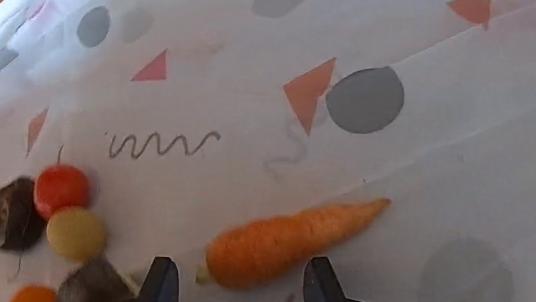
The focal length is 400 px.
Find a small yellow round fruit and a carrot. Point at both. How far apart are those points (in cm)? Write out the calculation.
Small yellow round fruit: at (77, 236), depth ≈ 16.1 cm
Carrot: at (254, 254), depth ≈ 12.3 cm
Offset across the image ≈ 7.5 cm
Depth offset = 16.1 - 12.3 = 3.8 cm
Distance = √(offset across the image² + depth offset²) = √(7.5² + 3.8²) = 8.4 cm
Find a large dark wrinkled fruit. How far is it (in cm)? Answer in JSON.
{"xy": [15, 225], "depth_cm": 18.4}
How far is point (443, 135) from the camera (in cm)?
12.6
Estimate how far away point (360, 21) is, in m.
0.167
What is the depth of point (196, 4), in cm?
22.8
